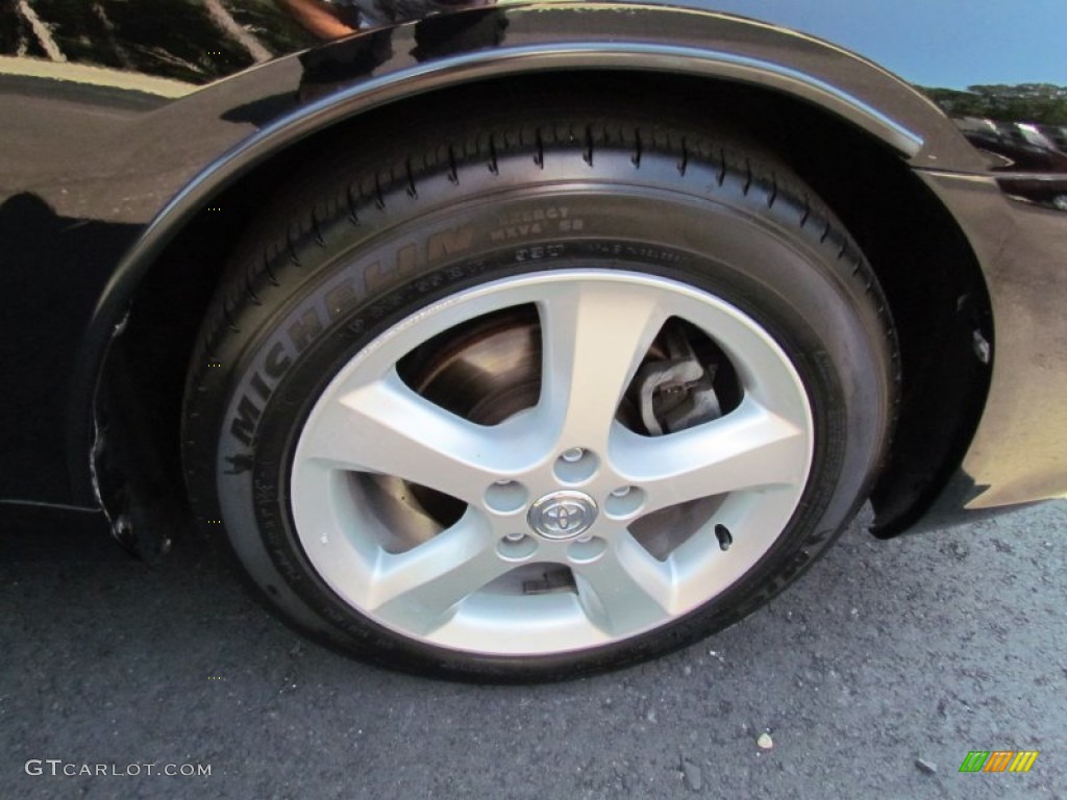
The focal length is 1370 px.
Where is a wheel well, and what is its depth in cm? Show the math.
Pixel: (750, 111)
Opposite edges: (129, 316), (974, 258)
Size in pixels = √((974 - 129)² + (316 - 258)²) = 847 px
Real size ≈ 76.1 cm
Depth = focal length · real size / size in pixels = 1370 · 76.1 / 847 = 123.1 cm
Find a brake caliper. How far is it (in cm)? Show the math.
Pixel: (676, 386)
Opposite edges: (674, 432), (677, 322)
Size in pixels = √((677 - 674)² + (432 - 322)²) = 110 px
Real size ≈ 10.5 cm
Depth = focal length · real size / size in pixels = 1370 · 10.5 / 110 = 130.8 cm
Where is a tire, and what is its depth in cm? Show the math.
Pixel: (535, 392)
Opposite edges: (188, 450), (892, 333)
Size in pixels = √((892 - 188)² + (450 - 333)²) = 714 px
Real size ≈ 62.5 cm
Depth = focal length · real size / size in pixels = 1370 · 62.5 / 714 = 119.9 cm
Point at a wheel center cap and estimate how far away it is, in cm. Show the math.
Pixel: (563, 516)
Opposite edges: (526, 521), (595, 508)
Size in pixels = √((595 - 526)² + (521 - 508)²) = 70 px
Real size ≈ 6.5 cm
Depth = focal length · real size / size in pixels = 1370 · 6.5 / 70 = 127.2 cm
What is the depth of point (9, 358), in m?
1.117
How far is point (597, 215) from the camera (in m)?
1.093
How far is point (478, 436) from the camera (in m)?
1.231
